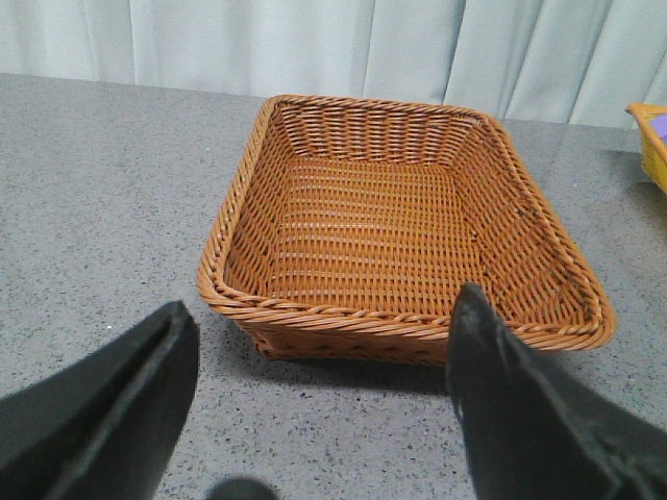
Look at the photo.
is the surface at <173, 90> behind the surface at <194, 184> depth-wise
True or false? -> true
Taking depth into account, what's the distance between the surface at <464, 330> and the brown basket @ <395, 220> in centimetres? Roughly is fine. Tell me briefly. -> Straight-line distance, the surface at <464, 330> to the brown basket @ <395, 220>: 36cm.
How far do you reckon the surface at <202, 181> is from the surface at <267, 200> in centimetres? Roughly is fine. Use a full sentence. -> The vector from the surface at <202, 181> to the surface at <267, 200> has a length of 11cm.
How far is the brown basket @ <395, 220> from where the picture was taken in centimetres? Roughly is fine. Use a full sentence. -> The distance from the camera to the brown basket @ <395, 220> is 46cm.
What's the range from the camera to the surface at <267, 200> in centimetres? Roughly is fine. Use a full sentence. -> Along the camera's viewing axis, the surface at <267, 200> is 43cm out.
